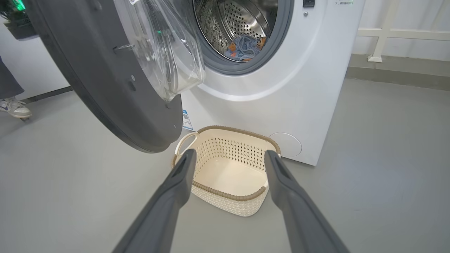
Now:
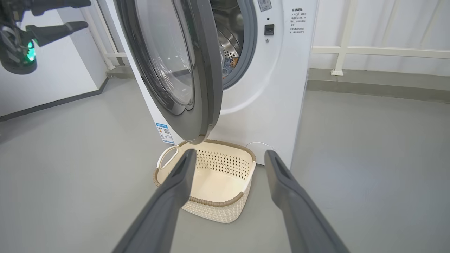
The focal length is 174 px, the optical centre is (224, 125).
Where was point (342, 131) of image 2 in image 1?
[378, 126]
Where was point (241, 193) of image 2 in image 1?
[263, 188]
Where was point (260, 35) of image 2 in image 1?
[297, 7]
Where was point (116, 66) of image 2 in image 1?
hidden
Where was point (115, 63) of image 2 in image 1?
hidden
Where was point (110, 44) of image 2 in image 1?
hidden
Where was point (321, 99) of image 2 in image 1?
[354, 88]
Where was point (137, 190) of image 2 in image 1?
[155, 175]
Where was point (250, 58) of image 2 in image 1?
[282, 36]
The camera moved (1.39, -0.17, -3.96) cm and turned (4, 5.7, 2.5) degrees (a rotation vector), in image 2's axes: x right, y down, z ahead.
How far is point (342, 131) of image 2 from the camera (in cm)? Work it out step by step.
Match in image 1: (378, 126)
Lens distortion: small
With the camera's turn undone = (378, 126) rotated by (-4, -5.7, -2.5) degrees = (350, 132)
Parallax in x = 350 - 342 = 8 px, too small to triangulate
Depth ≈ 74.0 cm
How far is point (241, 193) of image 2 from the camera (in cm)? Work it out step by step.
Match in image 1: (263, 188)
Lens distortion: small
With the camera's turn undone = (263, 188) rotated by (-4, -5.7, -2.5) degrees = (249, 199)
Parallax in x = 249 - 241 = 8 px, too small to triangulate
Depth ≈ 40.6 cm
